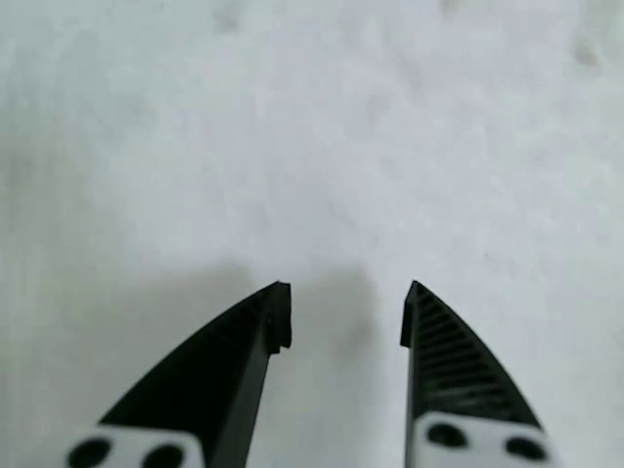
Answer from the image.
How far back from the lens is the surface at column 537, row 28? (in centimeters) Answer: Estimated at 14.8 cm.
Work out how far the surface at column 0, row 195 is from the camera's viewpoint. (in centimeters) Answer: Its depth is about 14.9 cm.
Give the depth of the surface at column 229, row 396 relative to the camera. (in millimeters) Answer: I'd say 88 mm.
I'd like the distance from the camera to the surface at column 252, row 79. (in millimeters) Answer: It's 151 mm away.
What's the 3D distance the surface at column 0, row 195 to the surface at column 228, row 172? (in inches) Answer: Approximately 3.1 in.
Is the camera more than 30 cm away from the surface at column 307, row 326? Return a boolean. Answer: False
